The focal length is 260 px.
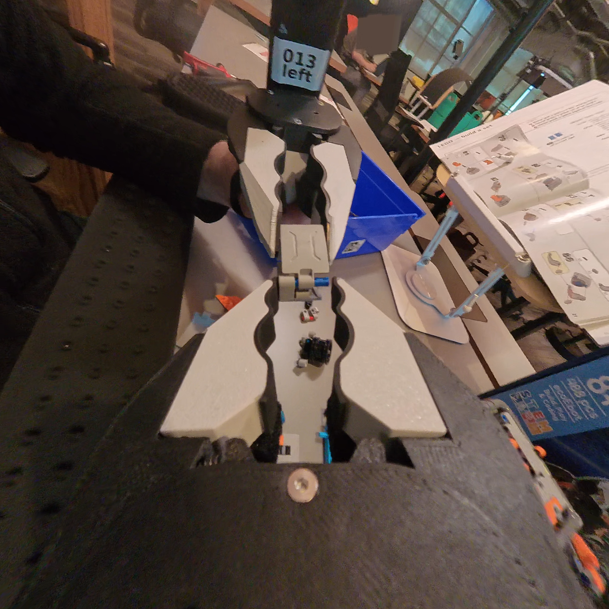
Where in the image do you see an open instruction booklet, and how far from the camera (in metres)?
[533, 213], 0.353 metres

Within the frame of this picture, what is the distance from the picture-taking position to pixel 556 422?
29.1cm

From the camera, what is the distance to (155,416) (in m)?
0.065

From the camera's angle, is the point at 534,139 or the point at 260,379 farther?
the point at 534,139

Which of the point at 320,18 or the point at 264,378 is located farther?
the point at 320,18

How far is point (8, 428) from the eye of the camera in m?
0.164

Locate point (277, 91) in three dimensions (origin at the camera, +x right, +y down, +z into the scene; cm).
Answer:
(-2.1, -16.6, 20.4)

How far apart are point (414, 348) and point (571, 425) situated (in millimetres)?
336

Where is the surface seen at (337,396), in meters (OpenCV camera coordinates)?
(0.009, 0.026, 0.075)

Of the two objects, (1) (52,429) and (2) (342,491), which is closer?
(2) (342,491)

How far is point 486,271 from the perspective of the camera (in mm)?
2605

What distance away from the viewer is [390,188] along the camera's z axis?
513mm

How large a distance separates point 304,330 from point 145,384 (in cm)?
18.4

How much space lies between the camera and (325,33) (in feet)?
0.568

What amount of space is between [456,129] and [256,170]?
3232 mm

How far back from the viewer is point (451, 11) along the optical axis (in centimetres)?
494.5

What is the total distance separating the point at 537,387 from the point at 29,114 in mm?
630

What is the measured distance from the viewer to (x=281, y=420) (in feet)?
0.834
